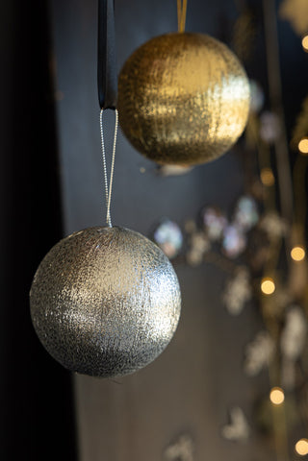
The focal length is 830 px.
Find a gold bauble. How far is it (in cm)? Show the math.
Location: (183, 99)
Edges: (147, 157), (218, 41)
Apparent size = √((218 − 147)² + (157 − 41)²) = 136 px
Physical size ≈ 8.2 cm
Distance from the camera = focal length × physical size / apparent size = 830 × 8.2 / 136 = 50.0 cm
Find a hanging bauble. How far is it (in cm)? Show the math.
Location: (105, 302)
Edges: (57, 359), (153, 244)
Apparent size = √((153 − 57)² + (359 − 244)²) = 150 px
Physical size ≈ 7.8 cm
Distance from the camera = focal length × physical size / apparent size = 830 × 7.8 / 150 = 43.2 cm
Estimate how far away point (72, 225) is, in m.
0.67
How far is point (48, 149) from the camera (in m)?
0.69
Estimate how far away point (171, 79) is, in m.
0.50
